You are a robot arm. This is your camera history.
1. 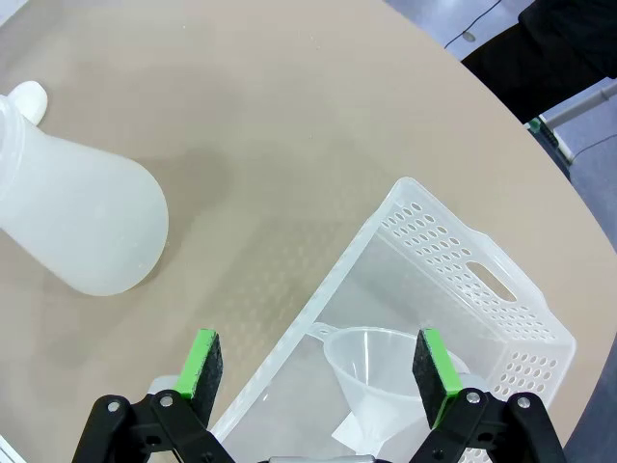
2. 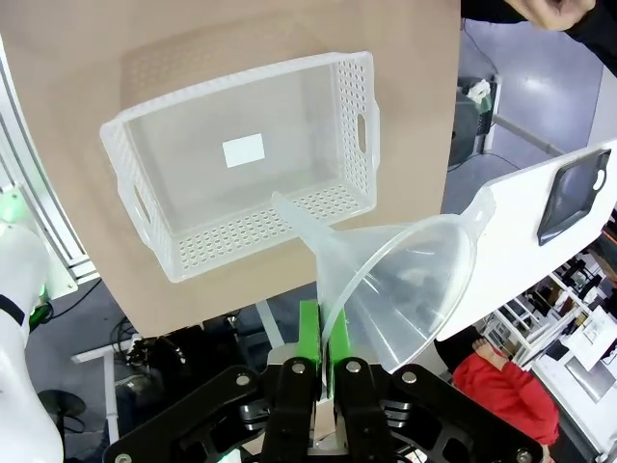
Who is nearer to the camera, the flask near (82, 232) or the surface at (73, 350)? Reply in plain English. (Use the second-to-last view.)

Checking the flask near (82, 232) against the surface at (73, 350), the one with less depth is the flask near (82, 232).

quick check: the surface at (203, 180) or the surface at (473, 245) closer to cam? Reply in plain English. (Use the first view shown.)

Looking at the surface at (203, 180) and the surface at (473, 245), the camera sits closer to the surface at (473, 245).

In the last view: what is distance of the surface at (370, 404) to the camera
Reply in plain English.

The scene depth at the surface at (370, 404) is 8.5 cm.

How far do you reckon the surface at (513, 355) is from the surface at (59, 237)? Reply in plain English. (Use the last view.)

The estimated distance from the surface at (59, 237) to the surface at (513, 355) is 363.1 cm.

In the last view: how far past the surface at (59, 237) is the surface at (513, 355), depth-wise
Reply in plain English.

The front-to-back separation from the surface at (59, 237) back to the surface at (513, 355) is 241.8 cm.

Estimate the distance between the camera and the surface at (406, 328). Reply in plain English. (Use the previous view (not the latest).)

Judging by eye, the surface at (406, 328) is 27.4 cm from the camera.

